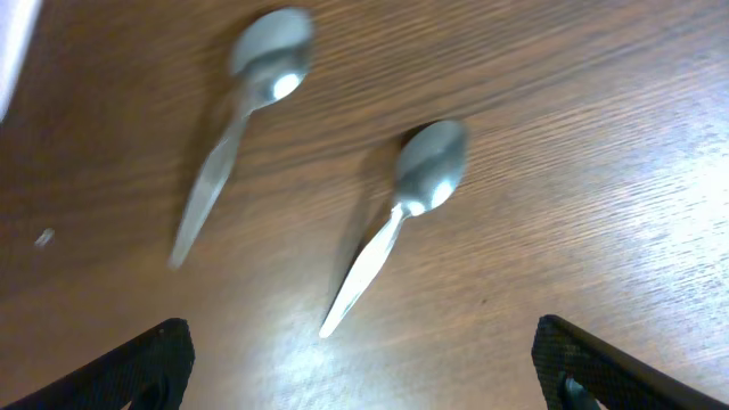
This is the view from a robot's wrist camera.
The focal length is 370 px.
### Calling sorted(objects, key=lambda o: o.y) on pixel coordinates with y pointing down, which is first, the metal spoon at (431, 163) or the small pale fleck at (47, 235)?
the metal spoon

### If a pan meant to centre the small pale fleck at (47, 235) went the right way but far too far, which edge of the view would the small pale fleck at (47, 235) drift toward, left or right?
right

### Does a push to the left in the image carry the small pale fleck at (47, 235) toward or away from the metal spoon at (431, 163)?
away from

